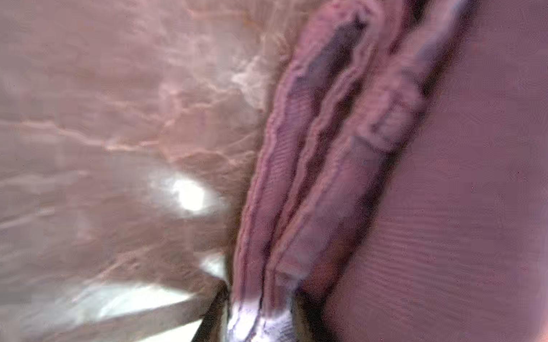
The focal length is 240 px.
The point at <122, 112> and the point at <238, 203>: which is further from the camera? Use a full sentence.
Ranking the point at <122, 112> and the point at <238, 203> by depth, the farther comes out as the point at <238, 203>.
The point at <120, 228> and the point at <241, 254>: which is further from the camera? Use a full sentence.
Ranking the point at <120, 228> and the point at <241, 254> by depth, the farther comes out as the point at <241, 254>.
The point at <229, 292> and the point at <104, 66>: which is further from the camera? Use a full sentence.
Ranking the point at <229, 292> and the point at <104, 66> by depth, the farther comes out as the point at <229, 292>.
